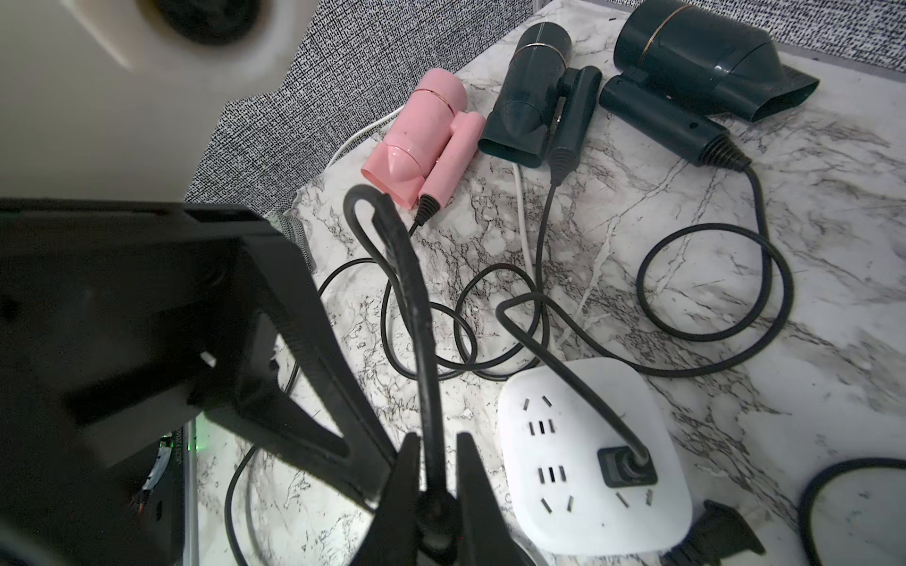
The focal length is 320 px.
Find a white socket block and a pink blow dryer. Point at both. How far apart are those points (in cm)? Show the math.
White socket block: pixel (580, 517), depth: about 18.1 cm
Pink blow dryer: pixel (416, 163), depth: about 36.6 cm
Gap across the image: about 27.1 cm
Depth gap = 36.6 - 18.1 = 18.5 cm
Total distance = sqrt(gap across the image^2 + depth gap^2) = sqrt(27.1^2 + 18.5^2) = 32.8 cm
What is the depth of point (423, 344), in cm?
8.3
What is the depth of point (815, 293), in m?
0.218
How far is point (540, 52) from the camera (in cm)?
34.9
